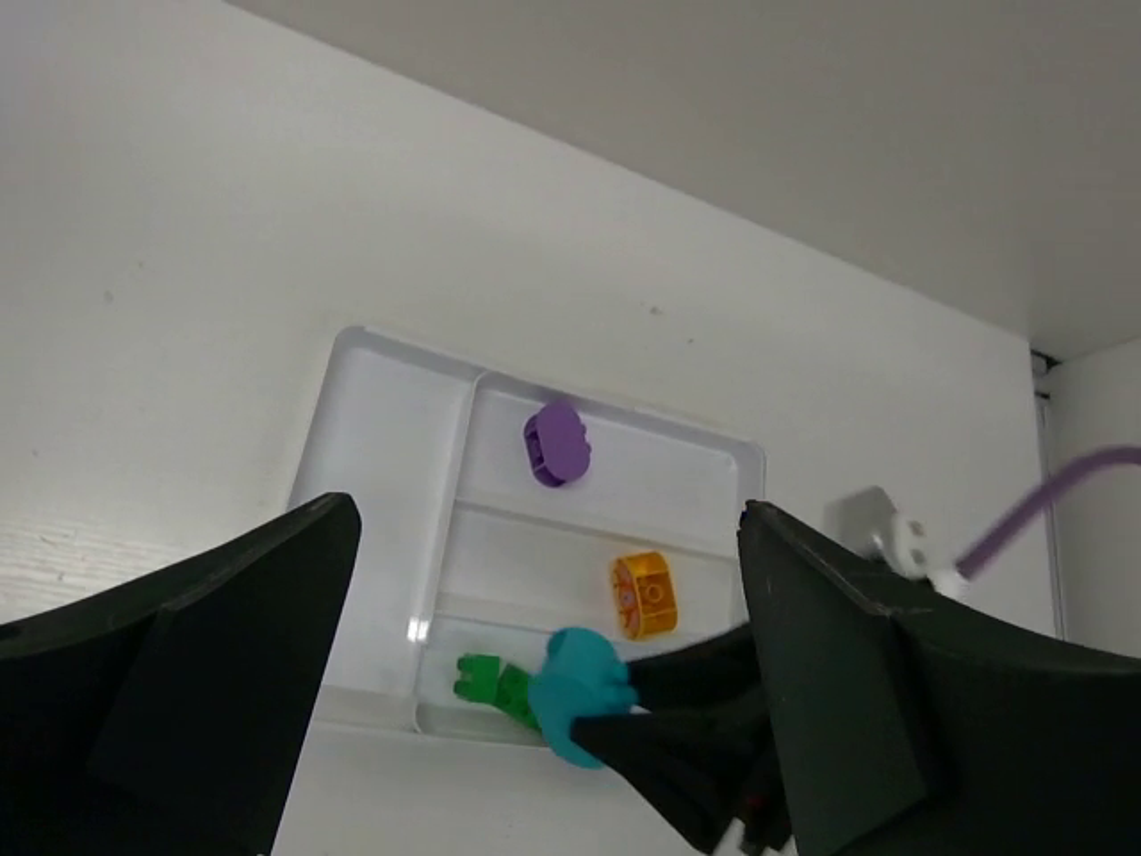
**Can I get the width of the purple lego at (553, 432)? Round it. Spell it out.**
Five centimetres.

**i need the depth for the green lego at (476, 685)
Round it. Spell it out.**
Forty-nine centimetres.

